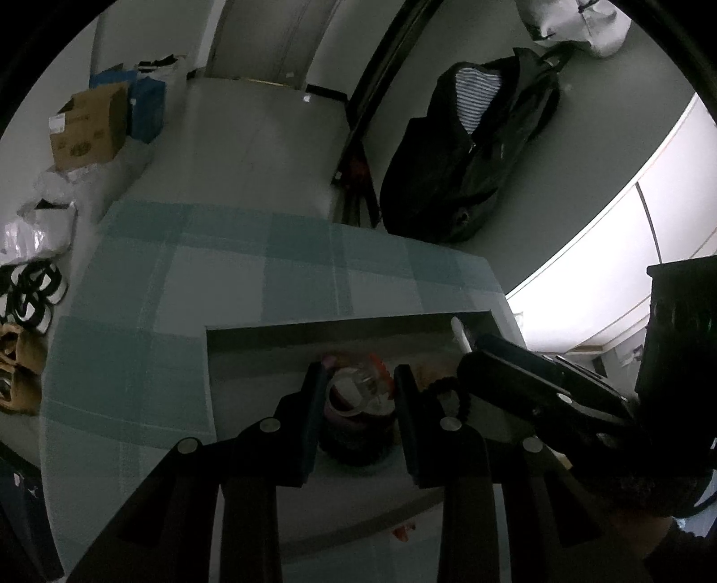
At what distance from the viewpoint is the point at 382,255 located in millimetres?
259

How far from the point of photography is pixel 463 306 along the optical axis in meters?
0.267

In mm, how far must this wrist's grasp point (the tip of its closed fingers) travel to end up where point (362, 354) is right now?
29

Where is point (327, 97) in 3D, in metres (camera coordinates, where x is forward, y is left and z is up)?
(1.776, 0.246, 1.696)

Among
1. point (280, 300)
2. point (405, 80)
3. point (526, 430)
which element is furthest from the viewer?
point (405, 80)

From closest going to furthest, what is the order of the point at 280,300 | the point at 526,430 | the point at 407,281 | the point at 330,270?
the point at 526,430 < the point at 280,300 < the point at 330,270 < the point at 407,281

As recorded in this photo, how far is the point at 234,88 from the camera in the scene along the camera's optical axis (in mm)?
1326

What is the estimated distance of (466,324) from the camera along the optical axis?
0.599ft

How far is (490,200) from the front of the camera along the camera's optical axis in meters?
0.408

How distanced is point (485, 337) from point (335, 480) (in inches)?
4.58

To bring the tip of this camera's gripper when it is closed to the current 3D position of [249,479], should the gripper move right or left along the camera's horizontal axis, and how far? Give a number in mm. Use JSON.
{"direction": "left", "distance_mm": 26}

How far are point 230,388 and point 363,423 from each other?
0.077 meters

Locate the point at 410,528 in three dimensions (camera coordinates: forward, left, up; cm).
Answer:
(12.3, -3.2, -13.3)

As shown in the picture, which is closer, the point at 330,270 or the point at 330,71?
the point at 330,270

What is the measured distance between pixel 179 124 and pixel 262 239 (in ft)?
4.281

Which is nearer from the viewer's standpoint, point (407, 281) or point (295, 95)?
point (407, 281)

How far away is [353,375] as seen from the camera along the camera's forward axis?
147mm

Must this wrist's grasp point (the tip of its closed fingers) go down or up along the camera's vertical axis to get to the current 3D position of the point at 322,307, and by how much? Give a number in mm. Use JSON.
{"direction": "up", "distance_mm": 33}

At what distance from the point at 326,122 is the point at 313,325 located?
172.6 cm

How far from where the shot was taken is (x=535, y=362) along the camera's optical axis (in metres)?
0.128

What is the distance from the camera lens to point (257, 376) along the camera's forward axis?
151mm

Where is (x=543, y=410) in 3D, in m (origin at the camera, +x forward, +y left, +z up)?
(0.080, -0.069, -0.039)

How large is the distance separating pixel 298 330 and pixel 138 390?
10.5 centimetres

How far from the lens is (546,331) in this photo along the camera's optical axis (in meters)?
0.618

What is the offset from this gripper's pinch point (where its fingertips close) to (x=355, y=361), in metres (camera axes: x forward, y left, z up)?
(0.028, 0.001, 0.002)

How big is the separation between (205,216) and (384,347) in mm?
179

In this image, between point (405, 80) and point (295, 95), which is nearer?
point (405, 80)
